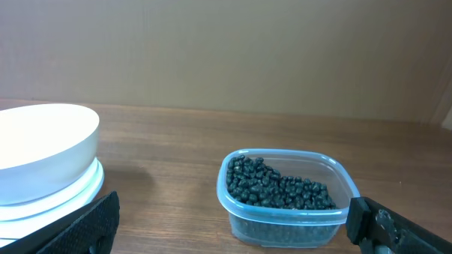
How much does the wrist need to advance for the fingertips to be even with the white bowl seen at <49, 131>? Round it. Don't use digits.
twenty-five centimetres
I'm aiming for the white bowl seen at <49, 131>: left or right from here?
left
